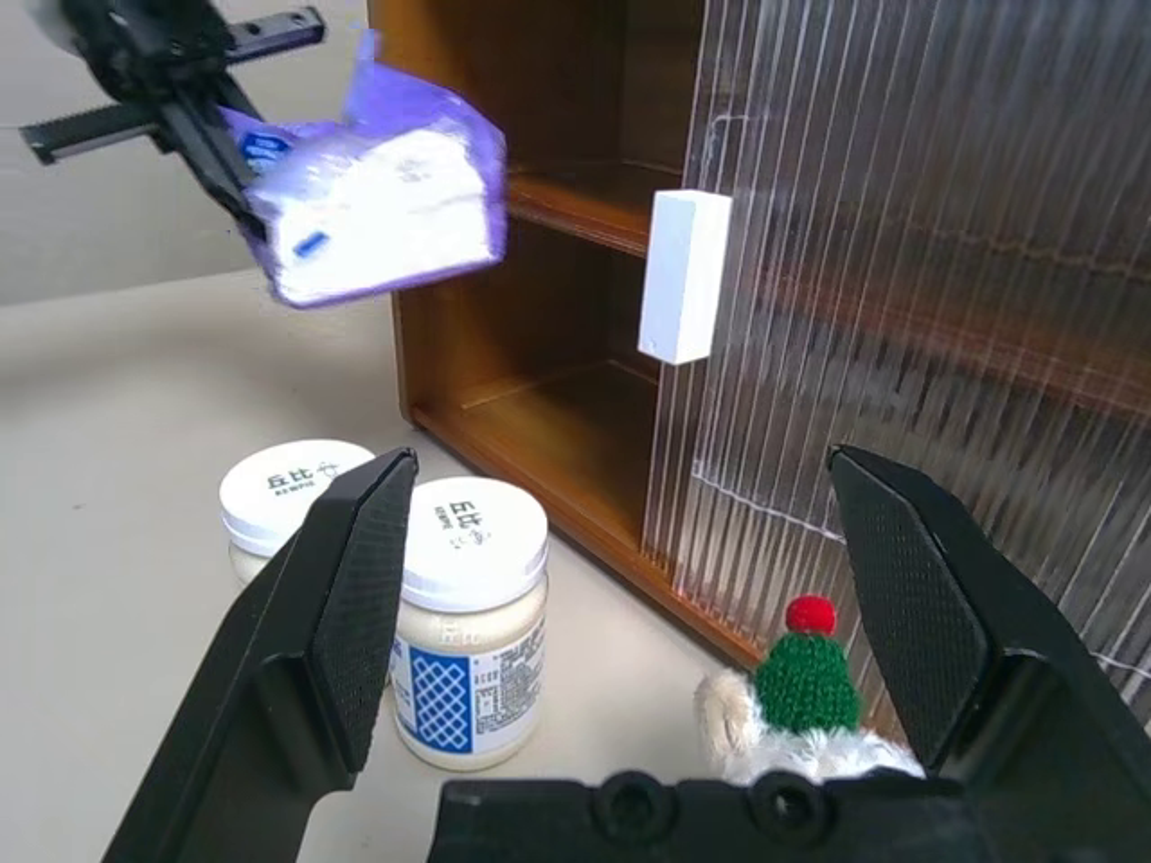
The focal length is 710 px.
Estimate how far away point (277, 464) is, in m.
0.247
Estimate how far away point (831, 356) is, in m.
0.217
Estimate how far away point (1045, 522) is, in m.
0.186
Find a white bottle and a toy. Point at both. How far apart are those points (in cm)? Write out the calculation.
White bottle: pixel (473, 597), depth ≈ 20.9 cm
Toy: pixel (788, 718), depth ≈ 17.4 cm
Difference in the image plane ≈ 8.5 cm
Depth difference = 20.9 - 17.4 = 3.5 cm
Total distance = sqrt(difference in the image plane^2 + depth difference^2) = sqrt(8.5^2 + 3.5^2) = 9.2 cm
